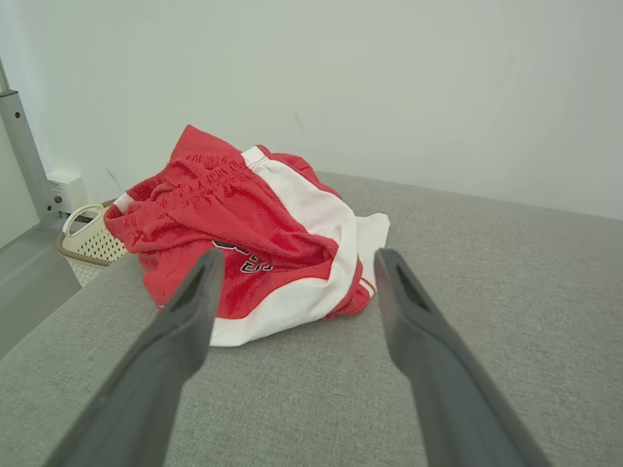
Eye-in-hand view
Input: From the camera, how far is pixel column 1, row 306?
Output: 76.7 cm
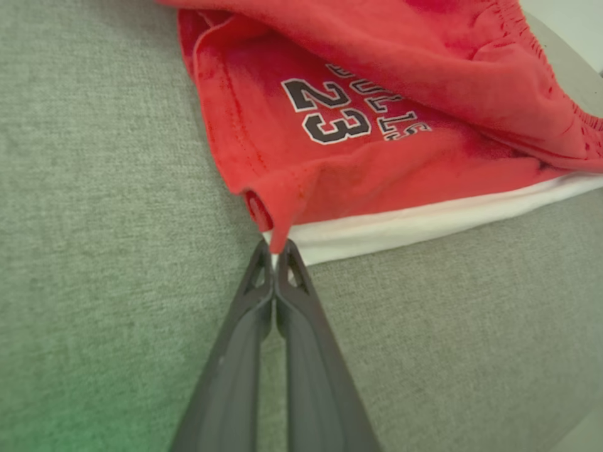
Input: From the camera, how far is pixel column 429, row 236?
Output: 13.6 cm
